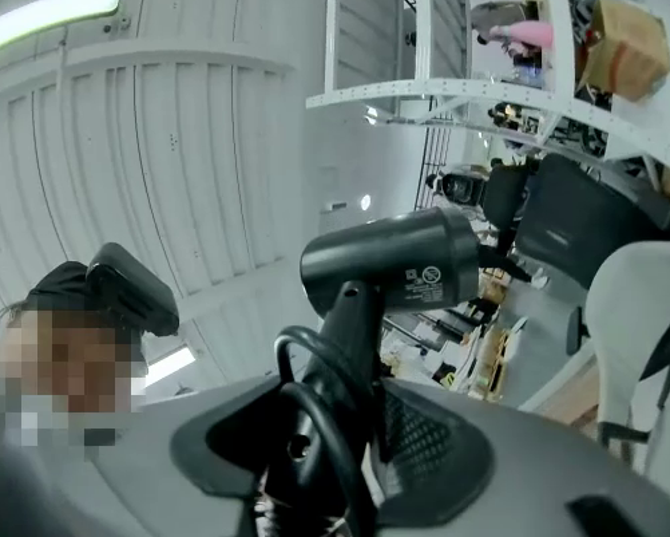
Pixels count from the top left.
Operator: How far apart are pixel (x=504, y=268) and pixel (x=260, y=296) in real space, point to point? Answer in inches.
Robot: About 118 in.
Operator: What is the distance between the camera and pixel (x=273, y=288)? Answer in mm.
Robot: About 2209 mm.
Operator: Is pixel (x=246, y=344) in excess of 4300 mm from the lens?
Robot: No.
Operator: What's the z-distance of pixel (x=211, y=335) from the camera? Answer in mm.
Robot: About 1811 mm.
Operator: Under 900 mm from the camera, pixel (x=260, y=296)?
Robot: No.
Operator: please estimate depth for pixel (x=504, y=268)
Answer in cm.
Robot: About 214 cm.
